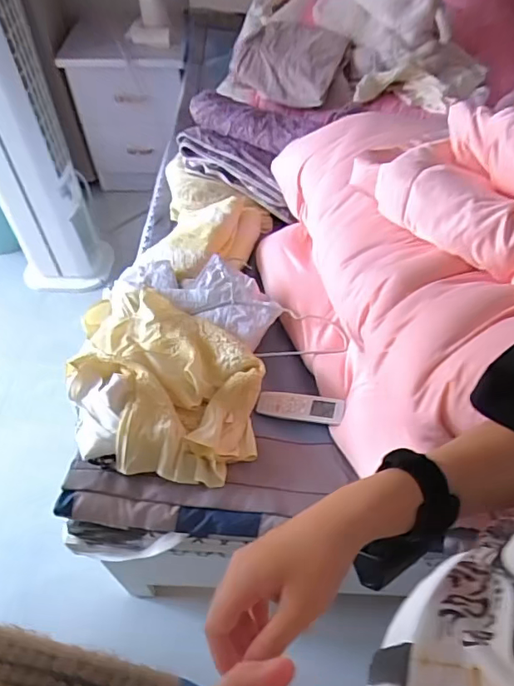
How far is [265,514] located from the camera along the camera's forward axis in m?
0.749

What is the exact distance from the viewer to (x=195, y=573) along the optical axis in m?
1.026

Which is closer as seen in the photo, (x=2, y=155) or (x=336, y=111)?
(x=336, y=111)

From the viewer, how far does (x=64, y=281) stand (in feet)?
6.339

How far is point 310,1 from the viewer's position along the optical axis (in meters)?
1.598

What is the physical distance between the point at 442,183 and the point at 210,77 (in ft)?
5.038

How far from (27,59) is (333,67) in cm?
85.3

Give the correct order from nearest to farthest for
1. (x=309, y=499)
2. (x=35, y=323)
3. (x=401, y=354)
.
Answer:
(x=401, y=354), (x=309, y=499), (x=35, y=323)

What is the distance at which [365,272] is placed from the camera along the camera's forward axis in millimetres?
803

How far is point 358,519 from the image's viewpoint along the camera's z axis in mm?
287

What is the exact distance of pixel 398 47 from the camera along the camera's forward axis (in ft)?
4.856

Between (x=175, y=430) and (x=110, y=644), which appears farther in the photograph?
(x=110, y=644)

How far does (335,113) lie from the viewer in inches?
55.52

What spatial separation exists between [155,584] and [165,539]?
1.279 feet

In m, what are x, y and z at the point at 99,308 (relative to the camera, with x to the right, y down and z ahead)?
(-0.311, -0.051, 1.020)

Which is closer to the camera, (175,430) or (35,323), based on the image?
(175,430)

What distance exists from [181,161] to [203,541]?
3.263 ft

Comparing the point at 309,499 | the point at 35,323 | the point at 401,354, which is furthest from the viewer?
the point at 35,323

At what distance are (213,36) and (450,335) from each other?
162.2cm

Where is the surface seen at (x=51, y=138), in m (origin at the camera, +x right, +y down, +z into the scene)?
(-0.620, -0.577, 1.670)

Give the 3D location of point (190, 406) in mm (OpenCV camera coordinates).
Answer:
(-117, 121, 859)

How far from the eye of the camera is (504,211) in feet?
2.287

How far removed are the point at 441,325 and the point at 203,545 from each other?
1.646ft
